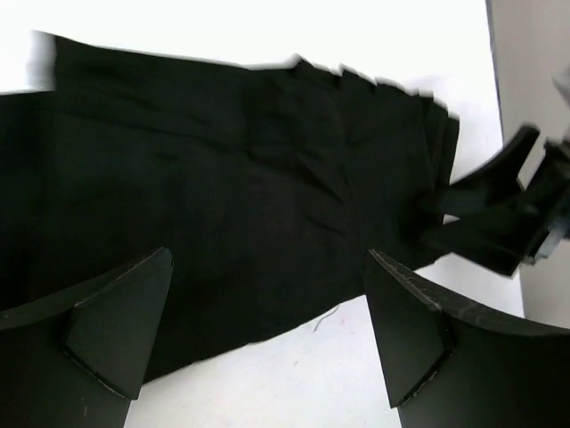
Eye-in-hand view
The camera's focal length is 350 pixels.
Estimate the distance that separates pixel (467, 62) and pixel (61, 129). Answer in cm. Around 47.0 cm
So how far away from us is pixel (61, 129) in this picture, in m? Around 0.197 m
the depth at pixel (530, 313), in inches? Around 27.8 in
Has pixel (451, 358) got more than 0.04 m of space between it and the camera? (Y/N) Y
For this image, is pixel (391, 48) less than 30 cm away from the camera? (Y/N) N
